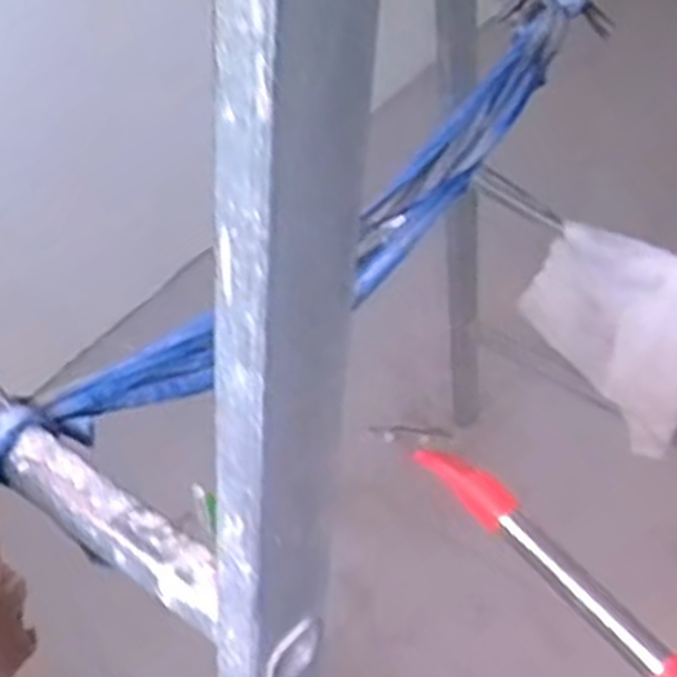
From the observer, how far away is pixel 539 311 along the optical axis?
1412 mm

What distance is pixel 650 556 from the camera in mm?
1859

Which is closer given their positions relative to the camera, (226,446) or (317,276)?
(317,276)

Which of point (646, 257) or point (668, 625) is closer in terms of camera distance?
point (646, 257)

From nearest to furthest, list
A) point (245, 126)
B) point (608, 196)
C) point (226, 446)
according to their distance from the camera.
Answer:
point (245, 126) → point (226, 446) → point (608, 196)

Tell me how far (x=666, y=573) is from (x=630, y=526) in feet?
0.37

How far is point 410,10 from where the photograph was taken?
3.609ft

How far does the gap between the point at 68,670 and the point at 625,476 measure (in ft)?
3.24

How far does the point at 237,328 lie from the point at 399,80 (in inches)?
33.75

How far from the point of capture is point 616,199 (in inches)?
46.35

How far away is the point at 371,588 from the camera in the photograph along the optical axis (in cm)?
162.0

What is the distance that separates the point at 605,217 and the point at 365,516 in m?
0.66

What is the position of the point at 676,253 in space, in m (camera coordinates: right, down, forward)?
(0.405, -0.102, 1.183)

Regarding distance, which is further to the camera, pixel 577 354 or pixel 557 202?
pixel 577 354

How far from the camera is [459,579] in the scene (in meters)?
1.57

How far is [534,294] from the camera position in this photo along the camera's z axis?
140.2 cm

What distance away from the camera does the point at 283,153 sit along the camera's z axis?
0.30 metres

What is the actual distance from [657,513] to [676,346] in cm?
58.9

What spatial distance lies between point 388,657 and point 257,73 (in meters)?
1.46

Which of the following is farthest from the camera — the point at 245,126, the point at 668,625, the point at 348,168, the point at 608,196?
the point at 668,625

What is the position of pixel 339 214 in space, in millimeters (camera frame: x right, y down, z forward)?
(0, -42, 337)

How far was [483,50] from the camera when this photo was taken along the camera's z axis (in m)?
1.15

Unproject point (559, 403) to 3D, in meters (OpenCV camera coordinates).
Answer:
(0.387, 0.115, 1.735)
